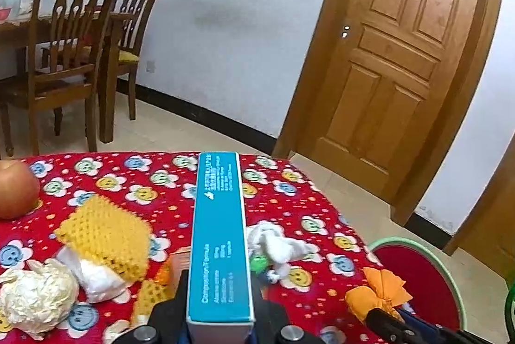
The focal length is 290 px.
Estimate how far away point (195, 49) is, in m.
1.76
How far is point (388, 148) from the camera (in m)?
1.62
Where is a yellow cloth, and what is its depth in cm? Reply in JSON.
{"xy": [384, 291], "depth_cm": 21.7}
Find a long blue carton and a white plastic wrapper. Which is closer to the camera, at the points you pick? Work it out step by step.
Long blue carton: at (219, 291), depth ≈ 8.2 cm
White plastic wrapper: at (36, 297), depth ≈ 16.1 cm
Depths: 8.2 < 16.1
Answer: long blue carton
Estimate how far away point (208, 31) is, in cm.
164.7
